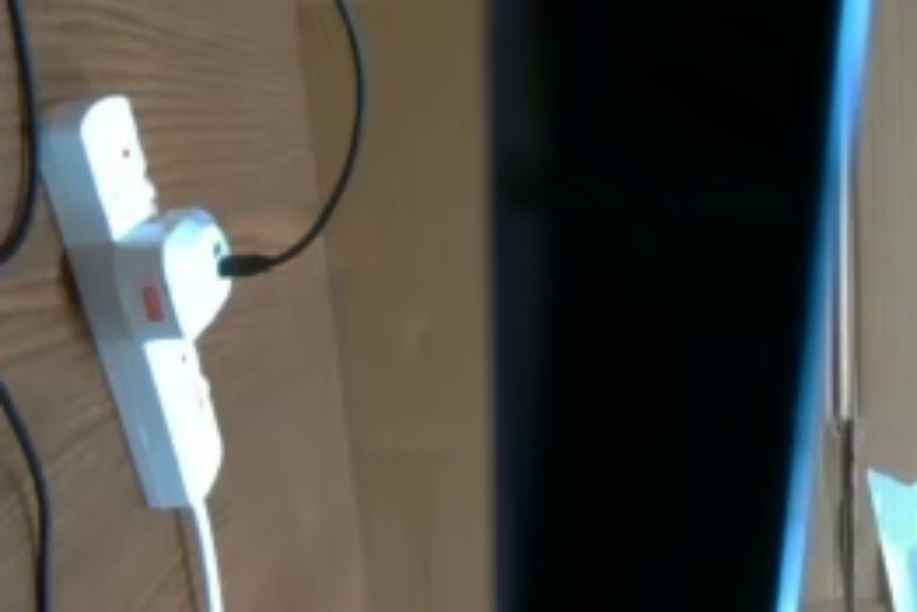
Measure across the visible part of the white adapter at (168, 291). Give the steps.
Physical span ≈ 6.0 cm
Endpoints: (90, 316), (217, 276)
Apparent span = sqrt((217 - 90)^2 + (316 - 276)^2) = 133 px
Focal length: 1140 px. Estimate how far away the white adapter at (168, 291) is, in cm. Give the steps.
Depth = focal length * physical span / apparent span = 1140 * 6.0 / 133 = 51.4 cm
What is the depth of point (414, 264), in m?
0.99
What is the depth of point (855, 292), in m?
0.98
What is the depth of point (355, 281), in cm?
98.8
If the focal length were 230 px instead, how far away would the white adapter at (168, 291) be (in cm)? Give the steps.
Depth = focal length * physical span / apparent span = 230 * 6.0 / 133 = 10.4 cm
